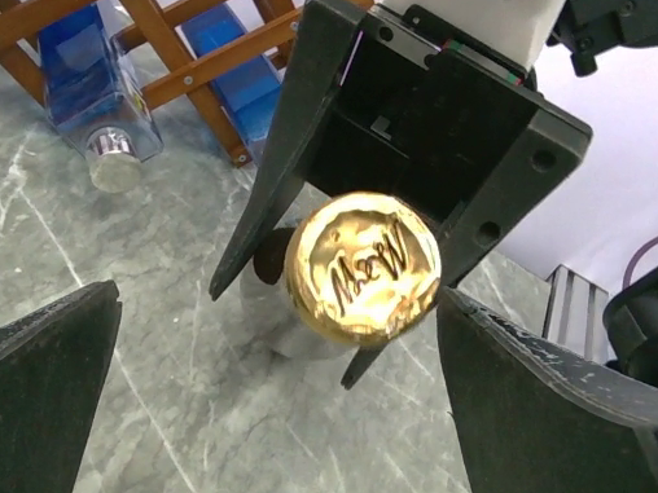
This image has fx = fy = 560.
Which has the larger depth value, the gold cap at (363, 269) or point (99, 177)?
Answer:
point (99, 177)
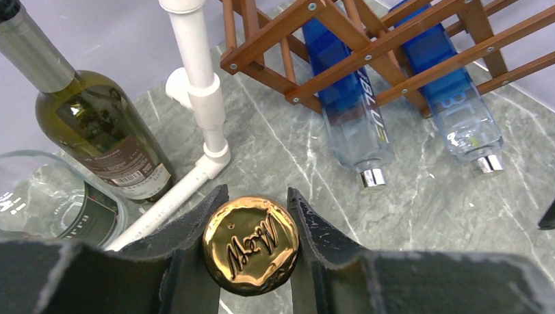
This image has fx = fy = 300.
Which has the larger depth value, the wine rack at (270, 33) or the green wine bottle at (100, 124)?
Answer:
wine rack
